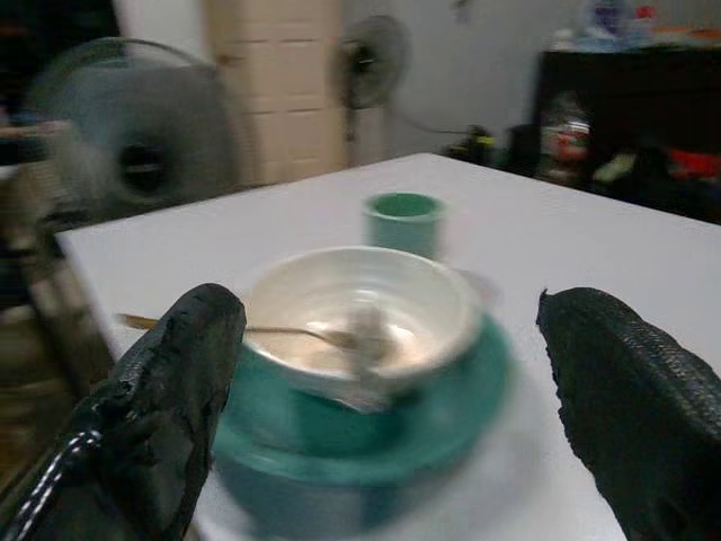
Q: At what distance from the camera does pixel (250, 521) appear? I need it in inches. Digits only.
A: 9.5
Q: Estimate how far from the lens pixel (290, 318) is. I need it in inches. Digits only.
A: 13.3
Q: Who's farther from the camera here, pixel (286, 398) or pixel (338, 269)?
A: pixel (338, 269)
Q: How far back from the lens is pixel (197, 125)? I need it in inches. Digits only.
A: 35.6
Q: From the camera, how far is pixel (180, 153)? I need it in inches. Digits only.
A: 35.8
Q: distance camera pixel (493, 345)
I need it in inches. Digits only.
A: 12.4
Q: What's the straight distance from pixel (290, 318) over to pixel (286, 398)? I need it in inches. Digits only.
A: 2.3
